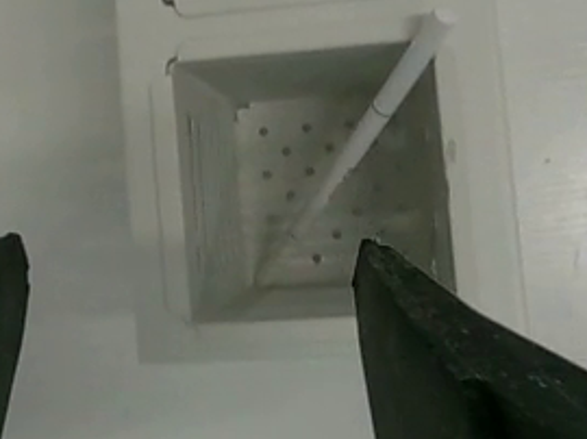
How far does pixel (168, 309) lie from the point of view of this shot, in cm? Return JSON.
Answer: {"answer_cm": 23.9}
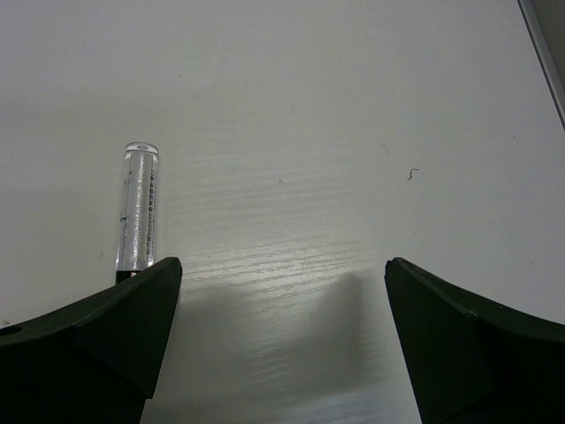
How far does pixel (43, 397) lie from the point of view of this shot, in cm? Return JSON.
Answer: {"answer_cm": 6.6}
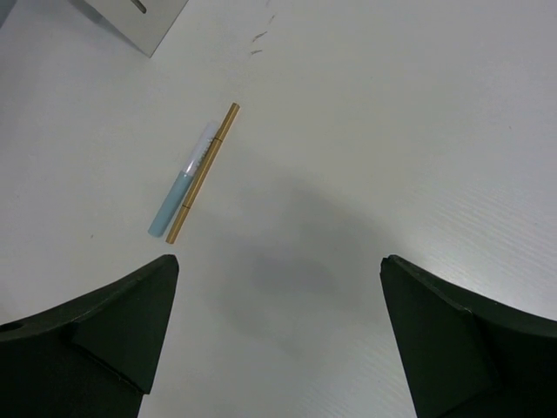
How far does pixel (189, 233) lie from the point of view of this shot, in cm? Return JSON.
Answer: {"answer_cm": 33.6}
